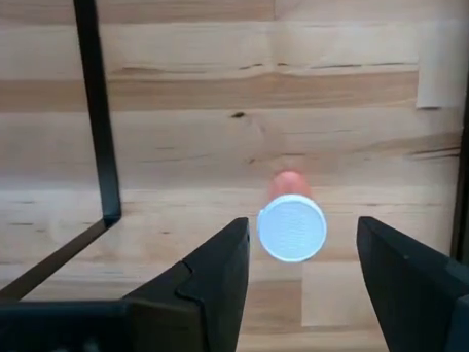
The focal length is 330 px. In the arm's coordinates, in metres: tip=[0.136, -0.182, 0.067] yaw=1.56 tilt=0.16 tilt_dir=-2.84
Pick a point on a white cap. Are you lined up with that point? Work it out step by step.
White cap: pixel (291, 226)
Where the gripper would land: (308, 216)
Gap right in the image ≈ -0.006 m
Gap up in the image ≈ -0.004 m
Image right, in the arm's axes = (cos(yaw), sin(yaw)) = (cos(1.56), sin(1.56)) = (0.011, 1.000)
Image up, in the arm's axes = (-sin(yaw), cos(yaw)) = (-1.000, 0.011)
Move = gap right × image right + gap up × image up = -0.006 × (0.011, 1.000) + (-0.004) × (-1.000, 0.011) = (0.004, -0.006) m
Target = tip + move = (0.136, -0.182) + (0.004, -0.006) = (0.140, -0.188) m
Length of the move = √(0.004² + (-0.006)²) = 0.007 m
Lined up (within 0.02 m)? 0.007 < 0.02, so yes
